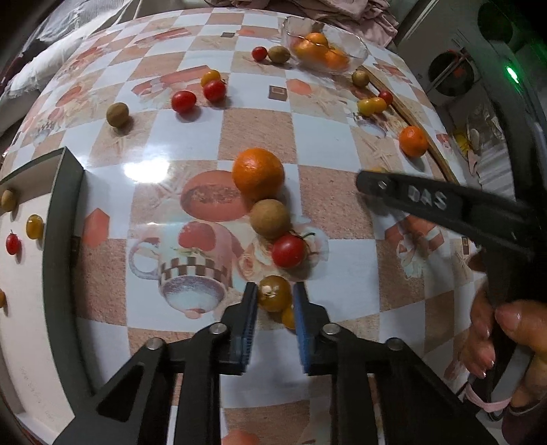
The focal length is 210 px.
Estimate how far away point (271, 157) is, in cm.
13.3
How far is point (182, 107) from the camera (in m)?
0.15
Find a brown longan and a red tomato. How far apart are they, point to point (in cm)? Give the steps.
Brown longan: at (270, 218), depth ≈ 12.9 cm
Red tomato: at (289, 251), depth ≈ 13.0 cm
Gap in the image plane ≈ 2.3 cm
Depth gap = 13.0 − 12.9 = 0.1 cm
Distance = √(gap in the image plane² + depth gap²) = √(2.3² + 0.1²) = 2.3 cm
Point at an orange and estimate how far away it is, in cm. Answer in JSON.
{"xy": [257, 174], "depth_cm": 12.6}
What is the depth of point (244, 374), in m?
0.12
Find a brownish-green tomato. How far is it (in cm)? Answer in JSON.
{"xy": [273, 292], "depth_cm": 12.3}
